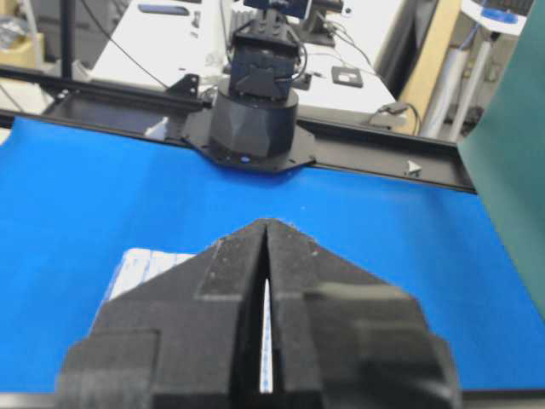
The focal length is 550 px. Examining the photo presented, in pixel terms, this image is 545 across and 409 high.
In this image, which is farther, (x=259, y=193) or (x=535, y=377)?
(x=259, y=193)

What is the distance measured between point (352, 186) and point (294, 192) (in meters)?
0.09

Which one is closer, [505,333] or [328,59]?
[505,333]

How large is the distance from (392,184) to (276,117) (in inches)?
7.98

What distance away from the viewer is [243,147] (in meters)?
0.74

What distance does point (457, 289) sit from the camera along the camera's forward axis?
604mm

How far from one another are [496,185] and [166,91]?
0.58 meters

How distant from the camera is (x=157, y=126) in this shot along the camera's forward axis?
0.86m

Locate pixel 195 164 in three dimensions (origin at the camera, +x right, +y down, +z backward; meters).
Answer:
(-0.100, -0.065, -0.757)

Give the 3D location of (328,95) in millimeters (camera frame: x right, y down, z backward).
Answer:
(121, -237, -1124)

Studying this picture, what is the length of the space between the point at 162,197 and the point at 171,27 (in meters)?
0.84

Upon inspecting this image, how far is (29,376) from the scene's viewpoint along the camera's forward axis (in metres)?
0.43

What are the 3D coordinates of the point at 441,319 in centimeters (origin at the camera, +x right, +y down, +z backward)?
(17.4, 10.7, -55.8)

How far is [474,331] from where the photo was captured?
0.55m

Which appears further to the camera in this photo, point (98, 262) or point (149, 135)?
point (149, 135)

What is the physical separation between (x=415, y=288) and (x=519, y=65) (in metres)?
0.27

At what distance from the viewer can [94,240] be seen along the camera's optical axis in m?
0.58

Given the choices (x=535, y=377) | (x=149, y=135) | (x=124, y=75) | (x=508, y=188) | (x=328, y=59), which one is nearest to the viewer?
(x=535, y=377)

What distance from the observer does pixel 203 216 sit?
0.65 m

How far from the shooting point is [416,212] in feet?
2.42

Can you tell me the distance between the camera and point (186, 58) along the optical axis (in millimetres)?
1191

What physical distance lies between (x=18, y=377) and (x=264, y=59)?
1.399ft

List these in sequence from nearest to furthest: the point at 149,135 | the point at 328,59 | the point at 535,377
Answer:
the point at 535,377 < the point at 149,135 < the point at 328,59
